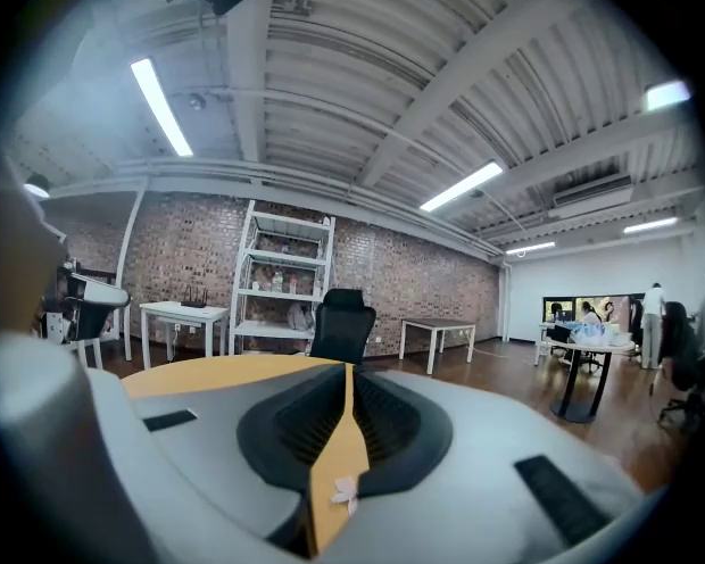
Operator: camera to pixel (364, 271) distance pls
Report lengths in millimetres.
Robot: The camera is 2745 mm from pixel (364, 271).
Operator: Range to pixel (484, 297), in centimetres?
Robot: Maybe 415.4 cm.
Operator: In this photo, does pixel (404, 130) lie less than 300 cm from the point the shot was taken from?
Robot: yes
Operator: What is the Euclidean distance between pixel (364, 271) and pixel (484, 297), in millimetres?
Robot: Roughly 3842 mm in a straight line.
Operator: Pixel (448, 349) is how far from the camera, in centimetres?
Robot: Close to 334.4 cm.
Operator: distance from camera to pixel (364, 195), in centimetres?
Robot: Somewhere near 237.0 cm.
